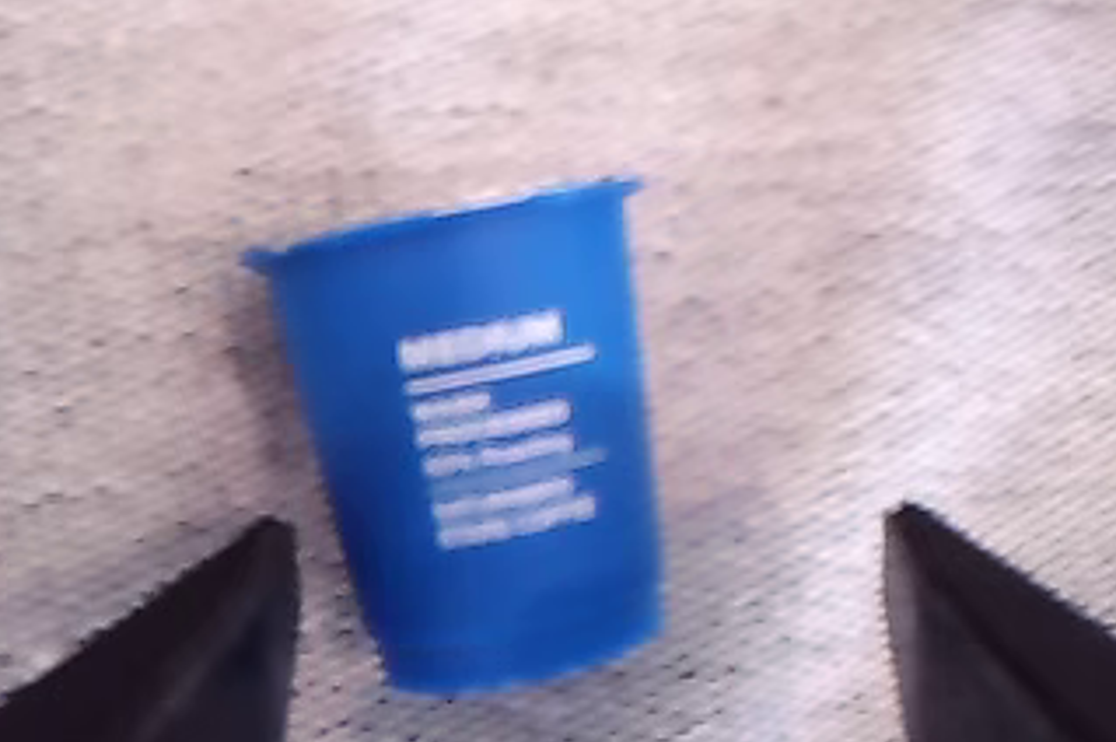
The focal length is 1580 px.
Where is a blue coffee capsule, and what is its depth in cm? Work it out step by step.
Pixel: (467, 439)
Edges: (440, 214), (526, 679)
Span in pixels = √((526 − 440)² + (679 − 214)²) = 473 px
Physical span ≈ 3.7 cm
Depth = focal length × physical span ÷ span in pixels = 1580 × 3.7 ÷ 473 = 12.4 cm
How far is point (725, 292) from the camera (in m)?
0.151
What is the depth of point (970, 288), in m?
0.156
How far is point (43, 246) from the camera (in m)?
0.138
